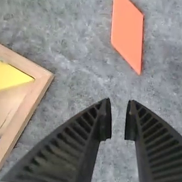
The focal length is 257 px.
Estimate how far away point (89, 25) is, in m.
0.22
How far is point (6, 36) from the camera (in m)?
0.22
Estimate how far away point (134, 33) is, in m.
0.21
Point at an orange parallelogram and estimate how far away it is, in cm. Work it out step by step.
Position in the image: (127, 38)
Edge pixels: (110, 29), (143, 31)
Size in the image = √((143 − 110)² + (31 − 29)²) = 33 px
Physical size ≈ 2.6 cm
Depth = focal length × physical size ÷ size in the image = 257 × 2.6 ÷ 33 = 20.2 cm
